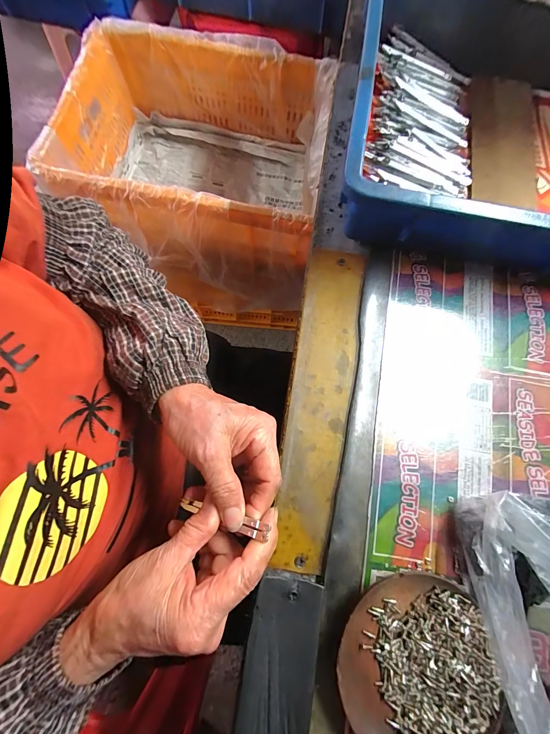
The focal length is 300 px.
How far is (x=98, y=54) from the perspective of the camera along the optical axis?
1.804 ft

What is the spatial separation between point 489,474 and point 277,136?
74.0cm

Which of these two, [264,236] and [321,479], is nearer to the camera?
[321,479]

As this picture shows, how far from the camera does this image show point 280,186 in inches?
27.43

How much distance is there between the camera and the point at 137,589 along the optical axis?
0.190m

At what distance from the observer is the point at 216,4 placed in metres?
0.612

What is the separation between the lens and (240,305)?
0.677 m

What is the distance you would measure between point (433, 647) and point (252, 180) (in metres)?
0.806

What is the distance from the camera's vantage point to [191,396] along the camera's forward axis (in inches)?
8.73

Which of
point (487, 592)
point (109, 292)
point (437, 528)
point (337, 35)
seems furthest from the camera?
point (337, 35)

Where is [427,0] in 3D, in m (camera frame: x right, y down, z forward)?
(0.158, -0.382, 0.313)

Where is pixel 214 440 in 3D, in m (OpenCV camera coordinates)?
(-0.043, 0.052, 0.212)

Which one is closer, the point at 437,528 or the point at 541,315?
the point at 437,528

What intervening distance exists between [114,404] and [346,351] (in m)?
0.213

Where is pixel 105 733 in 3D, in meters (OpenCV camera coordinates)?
(-0.212, 0.459, 0.376)

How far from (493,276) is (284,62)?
0.549 metres

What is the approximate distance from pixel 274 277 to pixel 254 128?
34.9cm

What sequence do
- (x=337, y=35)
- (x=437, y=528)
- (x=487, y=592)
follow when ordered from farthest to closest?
(x=337, y=35) → (x=437, y=528) → (x=487, y=592)

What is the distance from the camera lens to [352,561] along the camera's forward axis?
0.233 metres

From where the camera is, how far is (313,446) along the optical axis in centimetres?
25.9

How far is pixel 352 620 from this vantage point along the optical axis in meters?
0.213

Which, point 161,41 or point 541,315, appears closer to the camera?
point 541,315

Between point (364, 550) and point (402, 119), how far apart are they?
0.425 metres
